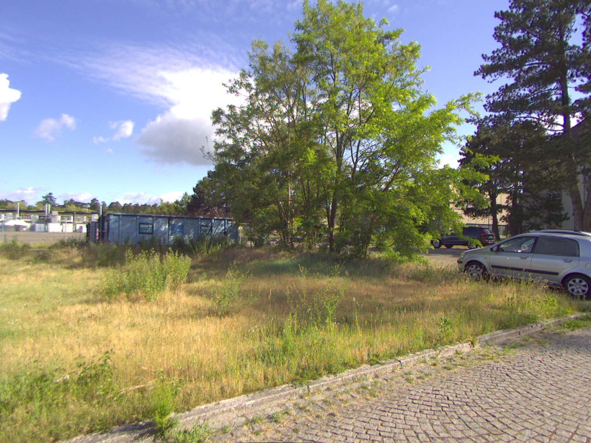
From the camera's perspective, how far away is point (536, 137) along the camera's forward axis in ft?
86.4

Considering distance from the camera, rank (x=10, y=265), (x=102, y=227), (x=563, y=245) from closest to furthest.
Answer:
(x=563, y=245) → (x=10, y=265) → (x=102, y=227)

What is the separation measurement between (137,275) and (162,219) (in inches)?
432

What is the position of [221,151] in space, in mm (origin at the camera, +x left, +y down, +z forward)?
(3092, -2771, 14967)

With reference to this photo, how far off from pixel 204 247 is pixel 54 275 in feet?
22.2

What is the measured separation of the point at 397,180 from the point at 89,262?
11.2 m

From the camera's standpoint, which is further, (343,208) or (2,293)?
(343,208)

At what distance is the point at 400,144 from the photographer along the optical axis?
10671 millimetres

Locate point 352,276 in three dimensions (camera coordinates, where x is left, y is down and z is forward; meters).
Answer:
(-1.56, 1.47, 10.12)

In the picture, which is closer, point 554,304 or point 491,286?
point 554,304

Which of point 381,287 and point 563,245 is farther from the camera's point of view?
point 563,245

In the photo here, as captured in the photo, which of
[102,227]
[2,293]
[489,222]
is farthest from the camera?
[489,222]

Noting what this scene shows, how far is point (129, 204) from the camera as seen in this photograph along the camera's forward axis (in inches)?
712

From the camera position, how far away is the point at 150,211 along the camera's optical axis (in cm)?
1680

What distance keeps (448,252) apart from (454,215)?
8.60 meters

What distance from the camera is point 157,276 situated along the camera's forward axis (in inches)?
293

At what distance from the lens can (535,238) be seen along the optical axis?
993 cm

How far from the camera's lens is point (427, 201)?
12.3 m

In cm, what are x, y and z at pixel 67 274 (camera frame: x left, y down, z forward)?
(601, 135, 929)

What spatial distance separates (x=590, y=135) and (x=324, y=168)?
67.8 feet

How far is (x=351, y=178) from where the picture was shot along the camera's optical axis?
12179 millimetres

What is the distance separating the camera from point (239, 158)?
49.7 feet

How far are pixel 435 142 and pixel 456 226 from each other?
2.76 meters
